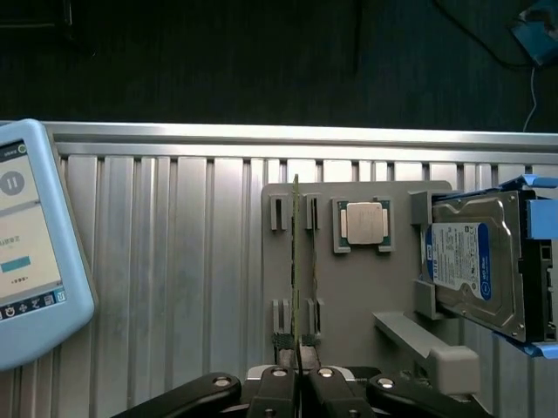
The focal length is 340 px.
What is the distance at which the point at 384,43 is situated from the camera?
129.1cm

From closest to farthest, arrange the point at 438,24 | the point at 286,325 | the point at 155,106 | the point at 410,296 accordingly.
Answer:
the point at 286,325 < the point at 410,296 < the point at 155,106 < the point at 438,24

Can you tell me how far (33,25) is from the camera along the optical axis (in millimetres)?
1101

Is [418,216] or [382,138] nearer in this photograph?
[418,216]

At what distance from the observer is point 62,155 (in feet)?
1.210

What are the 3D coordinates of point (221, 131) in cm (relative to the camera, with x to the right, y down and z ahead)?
(-6.2, -8.9, 37.5)

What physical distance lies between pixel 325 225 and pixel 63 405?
0.332 meters

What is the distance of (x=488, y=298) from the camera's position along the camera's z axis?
10.02 inches

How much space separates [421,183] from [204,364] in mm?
304

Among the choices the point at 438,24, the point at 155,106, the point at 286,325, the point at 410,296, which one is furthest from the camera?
the point at 438,24

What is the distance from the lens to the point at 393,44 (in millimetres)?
1293

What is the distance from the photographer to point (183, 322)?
1.189 feet

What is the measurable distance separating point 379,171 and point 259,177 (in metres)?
0.133

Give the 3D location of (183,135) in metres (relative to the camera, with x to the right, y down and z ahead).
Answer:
(-0.103, -0.085, 0.373)

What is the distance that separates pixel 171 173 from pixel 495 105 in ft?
4.509

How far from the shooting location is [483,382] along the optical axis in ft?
1.227

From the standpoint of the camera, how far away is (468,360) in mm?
230

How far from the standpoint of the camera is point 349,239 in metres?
0.354

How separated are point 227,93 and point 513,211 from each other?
1.157 m

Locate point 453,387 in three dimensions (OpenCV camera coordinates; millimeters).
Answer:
(118, 117, 228)

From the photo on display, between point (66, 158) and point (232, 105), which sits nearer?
point (66, 158)

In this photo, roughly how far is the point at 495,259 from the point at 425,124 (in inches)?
45.65
